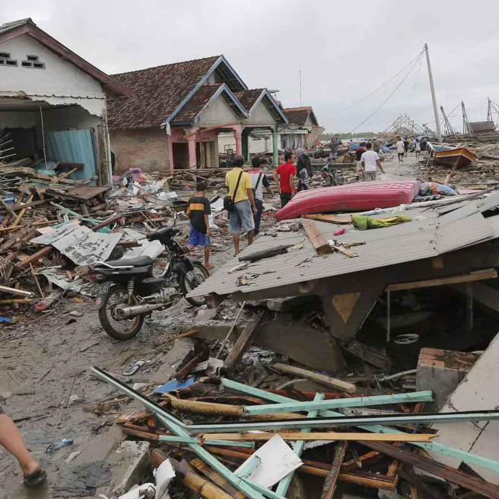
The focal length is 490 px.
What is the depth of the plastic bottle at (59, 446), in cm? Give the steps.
Opposite edges: (46, 449), (73, 439)
Actual span: about 22.8 cm
Span in the image = sqrt((73 - 46)^2 + (449 - 439)^2) = 29 px
Depth = focal length * actual span / span in the image = 490 * 22.8 / 29 = 385.2 cm
